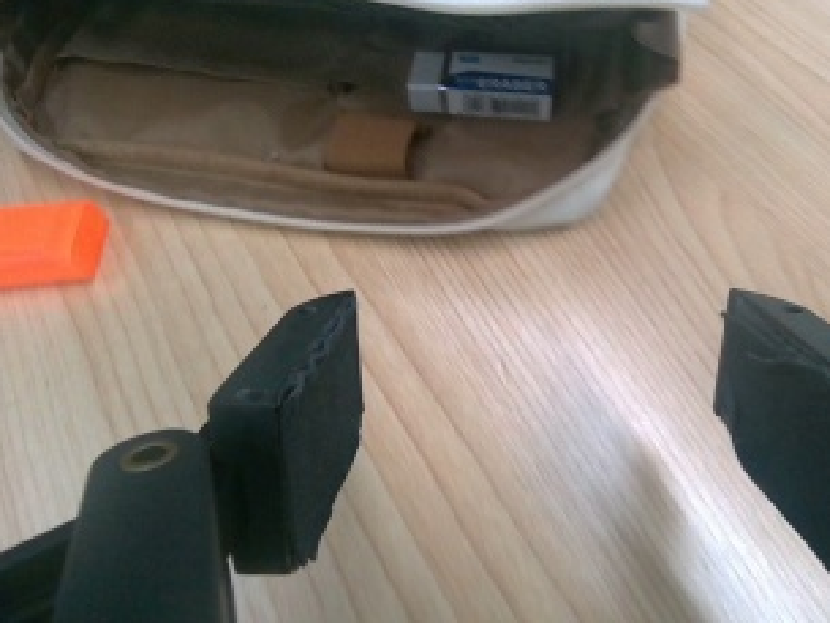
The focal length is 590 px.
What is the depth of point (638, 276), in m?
0.162
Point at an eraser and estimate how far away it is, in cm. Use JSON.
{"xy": [483, 82], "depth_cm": 17.5}
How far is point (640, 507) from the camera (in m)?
0.134
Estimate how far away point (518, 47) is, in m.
0.183
